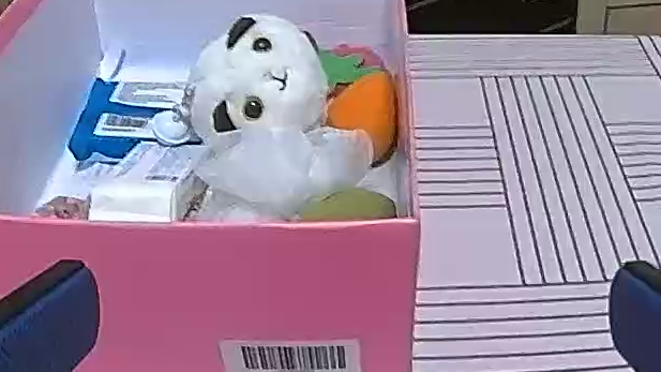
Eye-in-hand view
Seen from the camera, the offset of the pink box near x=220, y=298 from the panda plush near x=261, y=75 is 0.002m to the left, 0.074m down and 0.122m back.
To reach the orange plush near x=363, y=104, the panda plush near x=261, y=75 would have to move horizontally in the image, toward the right.
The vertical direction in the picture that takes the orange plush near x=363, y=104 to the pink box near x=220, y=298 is down.
